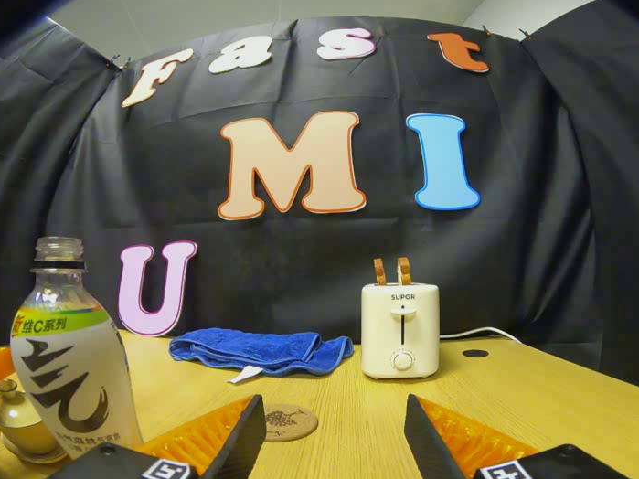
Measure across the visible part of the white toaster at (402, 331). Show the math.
True span ≈ 12.3 cm
Edges: (361, 331), (439, 331)
Apparent span = 439 - 361 = 78 px
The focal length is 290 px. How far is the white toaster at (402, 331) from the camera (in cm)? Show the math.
Depth = focal length * true span / apparent span = 290 * 12.3 / 78 = 45.7 cm
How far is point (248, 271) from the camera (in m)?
0.723
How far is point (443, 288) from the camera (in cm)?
66.5
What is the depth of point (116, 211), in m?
0.731
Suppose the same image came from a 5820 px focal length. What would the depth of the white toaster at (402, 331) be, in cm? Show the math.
Depth = focal length * true span / apparent span = 5820 * 12.3 / 78 = 917.8 cm
